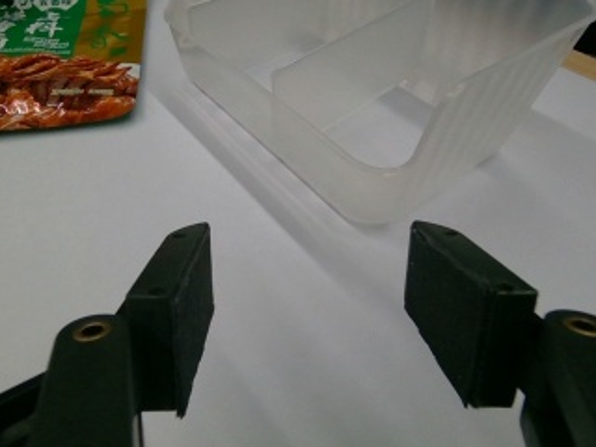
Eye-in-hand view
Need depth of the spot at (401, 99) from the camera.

about 30.7 centimetres

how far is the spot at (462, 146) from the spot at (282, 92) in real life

about 10.2 centimetres

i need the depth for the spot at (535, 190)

about 25.2 centimetres

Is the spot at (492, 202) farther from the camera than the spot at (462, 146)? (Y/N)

Y

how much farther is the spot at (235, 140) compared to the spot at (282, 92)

about 4.0 centimetres

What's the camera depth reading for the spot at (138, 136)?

about 27.1 centimetres

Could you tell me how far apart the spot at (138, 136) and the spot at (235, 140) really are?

about 6.7 centimetres

